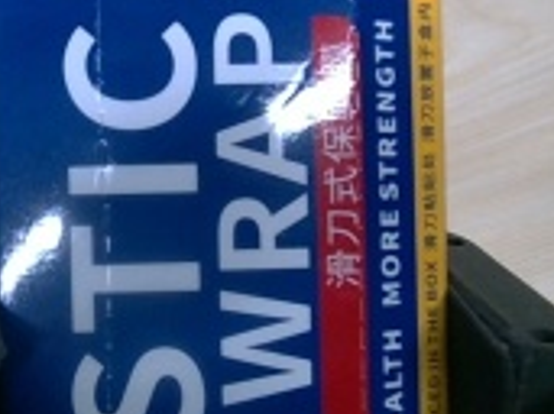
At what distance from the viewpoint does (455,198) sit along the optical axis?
0.27m

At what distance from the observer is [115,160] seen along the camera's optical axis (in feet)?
0.26

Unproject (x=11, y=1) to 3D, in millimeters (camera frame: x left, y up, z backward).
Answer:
(30, 23, -76)

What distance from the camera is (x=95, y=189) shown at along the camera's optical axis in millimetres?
77

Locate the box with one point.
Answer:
(215, 244)

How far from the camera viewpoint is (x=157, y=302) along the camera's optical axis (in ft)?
0.26

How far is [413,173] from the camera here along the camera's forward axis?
0.09m

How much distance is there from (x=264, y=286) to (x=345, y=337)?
0.01 meters

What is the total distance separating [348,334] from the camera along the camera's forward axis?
0.273 ft

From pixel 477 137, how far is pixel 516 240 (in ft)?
0.14

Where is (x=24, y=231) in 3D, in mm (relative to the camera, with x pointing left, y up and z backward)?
(28, -3, -75)

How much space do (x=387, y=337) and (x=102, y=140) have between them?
40 mm

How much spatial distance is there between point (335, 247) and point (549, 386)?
0.083ft

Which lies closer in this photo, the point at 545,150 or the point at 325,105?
the point at 325,105

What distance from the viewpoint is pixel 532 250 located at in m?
0.28

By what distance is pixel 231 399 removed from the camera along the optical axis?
0.08 meters

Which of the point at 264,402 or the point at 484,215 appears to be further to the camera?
the point at 484,215

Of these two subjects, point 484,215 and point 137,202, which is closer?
point 137,202
